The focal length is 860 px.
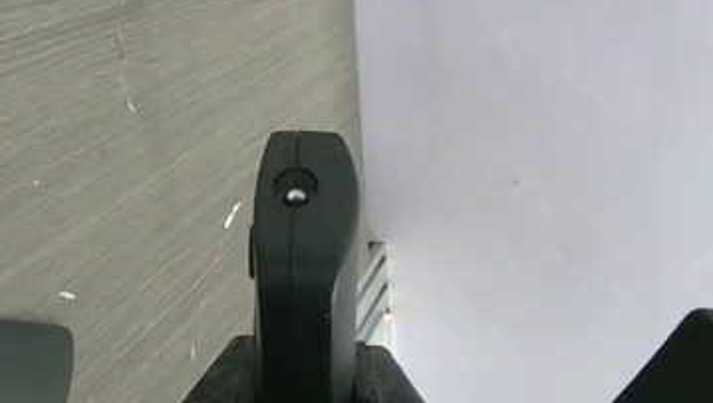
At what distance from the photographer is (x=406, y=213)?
2.682ft

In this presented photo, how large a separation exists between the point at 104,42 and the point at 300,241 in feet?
0.984

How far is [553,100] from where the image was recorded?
75.2 centimetres

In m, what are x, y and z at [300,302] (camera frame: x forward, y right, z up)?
(0.100, -0.007, -0.012)

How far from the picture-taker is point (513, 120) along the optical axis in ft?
2.511

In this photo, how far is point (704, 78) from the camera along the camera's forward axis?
721 millimetres

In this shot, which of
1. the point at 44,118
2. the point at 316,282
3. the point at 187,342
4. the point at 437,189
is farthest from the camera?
the point at 437,189

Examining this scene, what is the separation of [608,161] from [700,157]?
0.242ft

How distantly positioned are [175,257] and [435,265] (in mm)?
424

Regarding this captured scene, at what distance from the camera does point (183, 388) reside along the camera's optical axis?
1.483 ft

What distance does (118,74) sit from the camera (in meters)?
0.386

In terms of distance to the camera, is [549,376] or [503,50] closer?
[503,50]

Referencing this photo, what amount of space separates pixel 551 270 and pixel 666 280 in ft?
0.331

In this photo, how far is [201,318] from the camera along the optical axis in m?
0.471

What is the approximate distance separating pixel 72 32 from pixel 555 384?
2.078ft

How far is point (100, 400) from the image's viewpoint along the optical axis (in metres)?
0.376

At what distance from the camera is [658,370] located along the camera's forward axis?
198mm

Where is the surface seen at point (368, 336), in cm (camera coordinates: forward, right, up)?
(79.6, 1.0, -12.6)

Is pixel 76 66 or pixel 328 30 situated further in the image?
pixel 328 30

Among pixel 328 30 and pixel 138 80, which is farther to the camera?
pixel 328 30

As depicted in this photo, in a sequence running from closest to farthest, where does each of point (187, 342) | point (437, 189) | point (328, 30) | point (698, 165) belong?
1. point (187, 342)
2. point (328, 30)
3. point (698, 165)
4. point (437, 189)

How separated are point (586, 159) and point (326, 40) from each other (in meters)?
0.258

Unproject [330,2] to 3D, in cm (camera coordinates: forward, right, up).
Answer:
(68.2, -2.1, 15.5)
